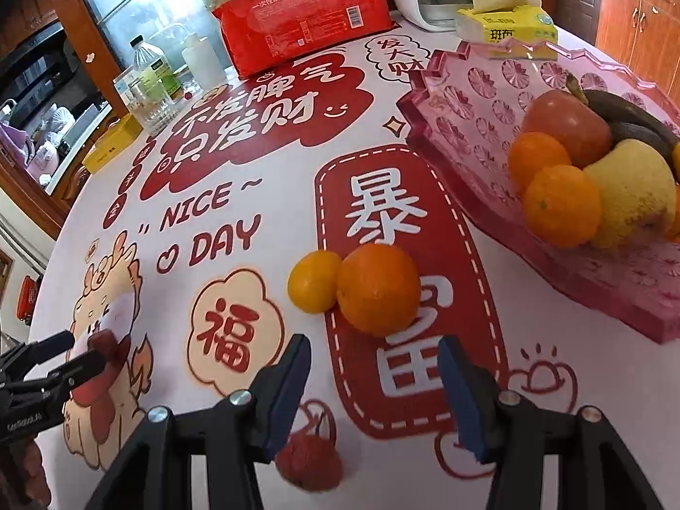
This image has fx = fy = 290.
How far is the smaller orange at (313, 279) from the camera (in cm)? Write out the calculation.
Physical size: about 3.4 cm
Opposite edges: (308, 313), (318, 250)
Size in pixels = sqrt((318 - 308)^2 + (313 - 250)^2) = 64 px
Depth = focal length * physical size / size in pixels = 290 * 3.4 / 64 = 15.4 cm
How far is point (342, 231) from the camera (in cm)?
19.5
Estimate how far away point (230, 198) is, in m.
0.238
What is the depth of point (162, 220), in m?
0.250
